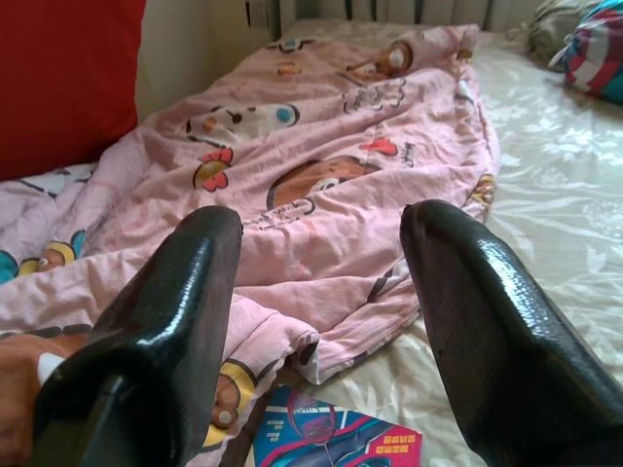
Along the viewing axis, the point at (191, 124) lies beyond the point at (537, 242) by 8.6 inches.
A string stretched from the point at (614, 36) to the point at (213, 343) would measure 41.3 inches.
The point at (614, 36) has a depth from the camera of 31.4 inches.
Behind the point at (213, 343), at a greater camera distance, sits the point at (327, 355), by 12.9 inches.
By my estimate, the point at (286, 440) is 13.9 inches from the camera.
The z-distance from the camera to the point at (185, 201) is 23.4 inches.
